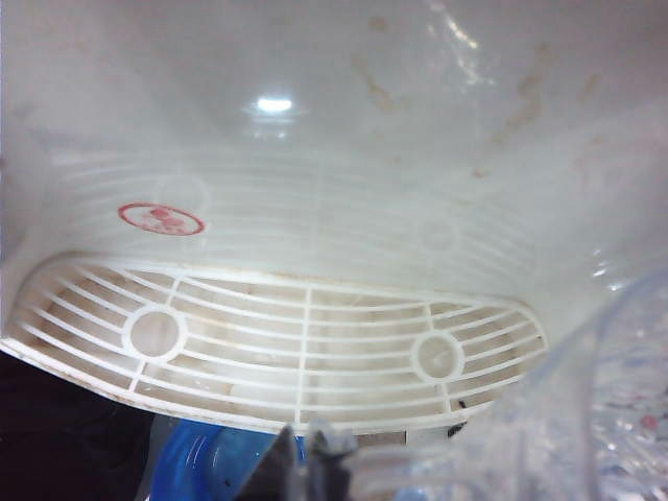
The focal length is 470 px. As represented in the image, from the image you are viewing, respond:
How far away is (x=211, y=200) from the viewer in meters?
0.140

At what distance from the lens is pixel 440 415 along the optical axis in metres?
0.205

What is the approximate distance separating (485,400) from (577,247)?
9.0 cm

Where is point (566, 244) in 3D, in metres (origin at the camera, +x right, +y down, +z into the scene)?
(0.071, -0.002, 0.151)

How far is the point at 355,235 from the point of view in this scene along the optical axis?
0.517 ft

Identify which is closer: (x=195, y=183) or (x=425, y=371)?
(x=195, y=183)

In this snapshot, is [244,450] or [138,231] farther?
[244,450]

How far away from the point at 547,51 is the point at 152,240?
0.482ft

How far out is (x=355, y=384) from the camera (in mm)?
205

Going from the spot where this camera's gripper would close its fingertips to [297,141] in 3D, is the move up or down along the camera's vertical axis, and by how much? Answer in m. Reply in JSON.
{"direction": "up", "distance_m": 0.063}

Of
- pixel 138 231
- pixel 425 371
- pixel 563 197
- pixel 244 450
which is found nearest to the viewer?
pixel 563 197

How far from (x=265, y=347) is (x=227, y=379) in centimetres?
2.0

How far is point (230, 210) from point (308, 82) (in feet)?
0.220

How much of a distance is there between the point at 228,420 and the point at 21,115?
0.134 metres

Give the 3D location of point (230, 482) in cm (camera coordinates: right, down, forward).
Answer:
(-16.3, 33.3, 68.7)

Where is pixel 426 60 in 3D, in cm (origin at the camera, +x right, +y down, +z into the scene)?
(1.4, -3.2, 7.9)

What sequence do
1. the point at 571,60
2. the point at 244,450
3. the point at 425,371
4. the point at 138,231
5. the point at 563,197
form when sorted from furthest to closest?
the point at 244,450 → the point at 425,371 → the point at 138,231 → the point at 563,197 → the point at 571,60

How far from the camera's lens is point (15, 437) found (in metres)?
0.392

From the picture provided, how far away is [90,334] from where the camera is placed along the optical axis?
19.0 centimetres

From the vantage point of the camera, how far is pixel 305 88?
0.289 ft

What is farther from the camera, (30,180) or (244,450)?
(244,450)

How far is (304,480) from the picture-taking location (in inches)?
3.20

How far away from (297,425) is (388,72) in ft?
0.505

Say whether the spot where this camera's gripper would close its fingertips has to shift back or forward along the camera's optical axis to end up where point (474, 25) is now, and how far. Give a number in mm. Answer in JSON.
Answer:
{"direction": "back", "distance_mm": 23}

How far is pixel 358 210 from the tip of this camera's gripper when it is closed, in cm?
6.7

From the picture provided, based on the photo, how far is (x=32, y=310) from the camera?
7.33 inches

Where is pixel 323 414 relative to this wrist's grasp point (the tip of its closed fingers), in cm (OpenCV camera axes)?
(0.1, 3.0, 10.3)
